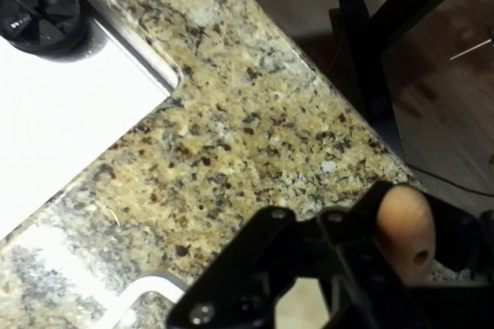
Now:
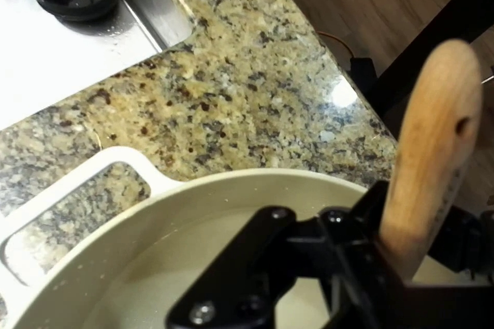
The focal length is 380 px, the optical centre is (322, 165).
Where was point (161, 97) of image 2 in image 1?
[162, 160]
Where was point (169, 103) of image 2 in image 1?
[171, 165]
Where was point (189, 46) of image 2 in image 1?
[178, 100]
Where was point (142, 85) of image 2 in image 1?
[141, 151]
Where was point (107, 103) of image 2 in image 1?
[113, 178]
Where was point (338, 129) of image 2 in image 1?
[338, 157]
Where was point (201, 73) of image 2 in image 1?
[196, 126]
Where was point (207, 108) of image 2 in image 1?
[208, 163]
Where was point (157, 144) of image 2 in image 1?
[168, 208]
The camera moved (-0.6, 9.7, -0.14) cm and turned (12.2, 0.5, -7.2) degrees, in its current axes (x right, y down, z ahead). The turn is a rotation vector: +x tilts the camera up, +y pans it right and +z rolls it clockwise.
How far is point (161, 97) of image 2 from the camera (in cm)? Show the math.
Same point in image 1: (162, 160)
Lens distortion: small
With the camera's turn undone = (162, 160) rotated by (-12.2, -0.5, 7.2) degrees = (153, 221)
Disparity in y = 221 − 97 = 124 px
Pixels from centre = 221 − 165 = 56 px
Depth = (focal length × move down − pixels from centre × move ahead) ÷ disparity = (380 × 9.7 − 56 × (-0.14)) ÷ 124 = (3686 − (-7.84)) ÷ 124 = 3693.84 ÷ 124 = 29.8 cm
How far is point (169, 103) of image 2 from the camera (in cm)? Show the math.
Same point in image 1: (171, 165)
Lens distortion: small
With the camera's turn undone = (171, 165) rotated by (-12.2, -0.5, 7.2) degrees = (161, 227)
Disparity in y = 227 − 103 = 124 px
Pixels from centre = 227 − 165 = 62 px
Depth = (focal length × move down − pixels from centre × move ahead) ÷ disparity = (380 × 9.7 − 62 × (-0.14)) ÷ 124 = (3686 − (-8.68)) ÷ 124 = 3694.68 ÷ 124 = 29.8 cm
